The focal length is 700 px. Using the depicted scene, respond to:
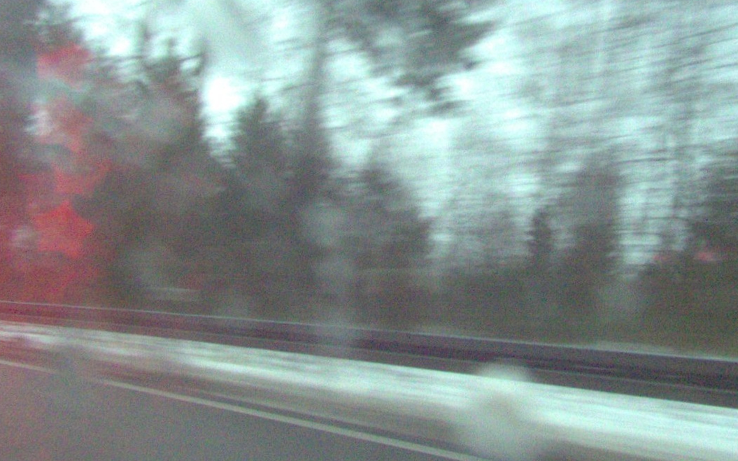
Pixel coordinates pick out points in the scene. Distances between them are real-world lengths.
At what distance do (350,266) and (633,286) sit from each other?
466 cm

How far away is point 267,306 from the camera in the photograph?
1245 cm

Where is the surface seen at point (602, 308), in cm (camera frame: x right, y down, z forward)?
(306, 99, 905)

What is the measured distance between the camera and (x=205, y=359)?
422 inches

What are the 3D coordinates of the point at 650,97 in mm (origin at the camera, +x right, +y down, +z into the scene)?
(4169, -1907, 10300)

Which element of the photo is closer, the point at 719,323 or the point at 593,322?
the point at 719,323

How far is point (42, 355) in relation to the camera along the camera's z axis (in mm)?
10065

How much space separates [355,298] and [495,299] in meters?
2.81

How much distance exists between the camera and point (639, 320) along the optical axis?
8524mm

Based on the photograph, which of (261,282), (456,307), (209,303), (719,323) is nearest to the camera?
(719,323)

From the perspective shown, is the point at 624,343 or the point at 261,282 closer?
the point at 624,343

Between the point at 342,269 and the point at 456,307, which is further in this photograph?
the point at 342,269

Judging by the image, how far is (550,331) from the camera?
914 cm

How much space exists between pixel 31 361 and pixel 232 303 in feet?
12.5

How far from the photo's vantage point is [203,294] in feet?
45.5

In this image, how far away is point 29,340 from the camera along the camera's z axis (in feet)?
41.6

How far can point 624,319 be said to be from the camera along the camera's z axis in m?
8.58

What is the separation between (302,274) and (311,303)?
2.01 feet

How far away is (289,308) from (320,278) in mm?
768

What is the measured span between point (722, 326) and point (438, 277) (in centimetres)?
417

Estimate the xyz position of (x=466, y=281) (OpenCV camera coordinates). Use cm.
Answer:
(151, 77, 1073)

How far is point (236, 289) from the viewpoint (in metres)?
13.3

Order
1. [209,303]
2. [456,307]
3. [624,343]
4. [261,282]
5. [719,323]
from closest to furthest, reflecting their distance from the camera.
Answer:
1. [719,323]
2. [624,343]
3. [456,307]
4. [209,303]
5. [261,282]
